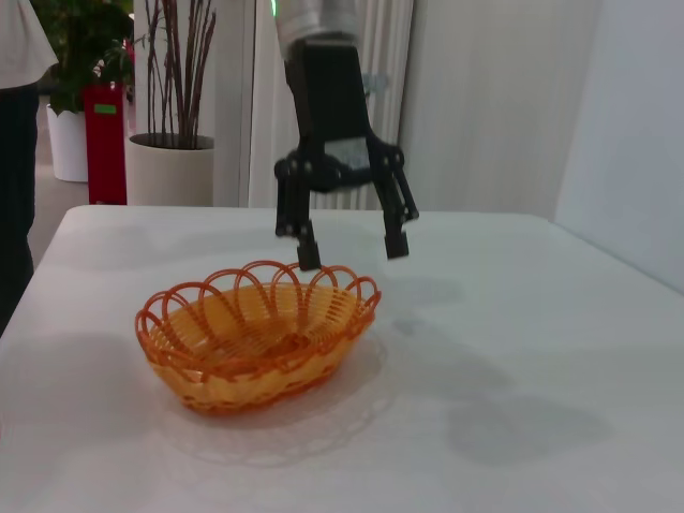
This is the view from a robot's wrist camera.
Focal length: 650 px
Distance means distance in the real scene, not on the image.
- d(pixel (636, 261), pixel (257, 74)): 124.9 cm.
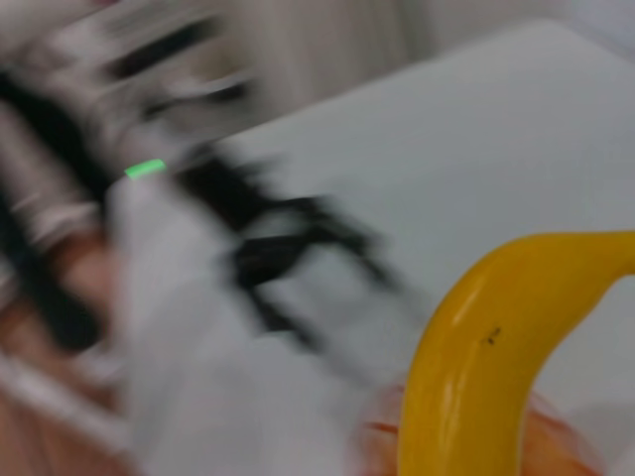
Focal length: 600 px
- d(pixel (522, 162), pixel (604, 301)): 18.2 cm.
